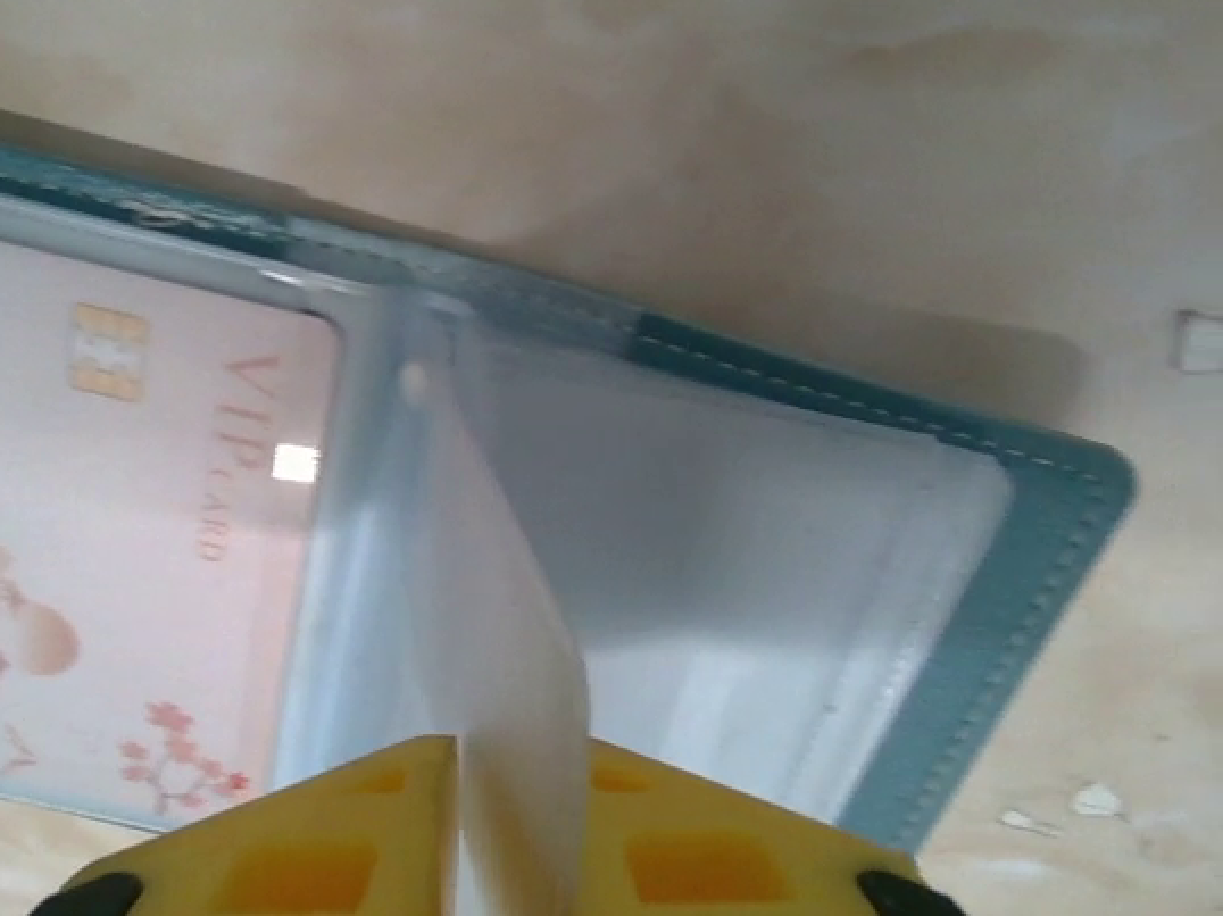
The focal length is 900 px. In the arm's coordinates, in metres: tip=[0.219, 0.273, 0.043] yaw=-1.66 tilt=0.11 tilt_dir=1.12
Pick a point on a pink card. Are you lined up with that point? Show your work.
Pink card: pixel (112, 544)
Spot straight below the gripper: (524, 589)
Error right in the image ≈ -0.054 m
Error up in the image ≈ 0.010 m
Image right, in the arm's axes = (cos(yaw), sin(yaw)) = (cos(-1.66), sin(-1.66)) = (-0.089, -0.996)
Image up, in the arm's axes = (-sin(yaw), cos(yaw)) = (0.996, -0.089)
Move = error right · image right + error up · image up = -0.054 · (-0.089, -0.996) + 0.010 · (0.996, -0.089) = (0.015, 0.053) m
New position = tip + move = (0.219, 0.273) + (0.015, 0.053) = (0.234, 0.326) m
Distance to move = √(0.015² + 0.053²) = 0.055 m
Lined up (within 0.02 m)? 0.055 ≥ 0.02, so no
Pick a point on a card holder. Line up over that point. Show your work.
Card holder: pixel (1042, 501)
Spot straight below the gripper: (524, 589)
Error right in the image ≈ 0.064 m
Error up in the image ≈ 0.019 m
Image right, in the arm's axes = (cos(yaw), sin(yaw)) = (cos(-1.66), sin(-1.66)) = (-0.089, -0.996)
Image up, in the arm's axes = (-sin(yaw), cos(yaw)) = (0.996, -0.089)
Move = error right · image right + error up · image up = 0.064 · (-0.089, -0.996) + 0.019 · (0.996, -0.089) = (0.013, -0.065) m
New position = tip + move = (0.219, 0.273) + (0.013, -0.065) = (0.232, 0.208) m
Distance to move = √(0.013² + (-0.065)²) = 0.066 m
Already lined up (within 0.02 m)? 0.066 ≥ 0.02, so no
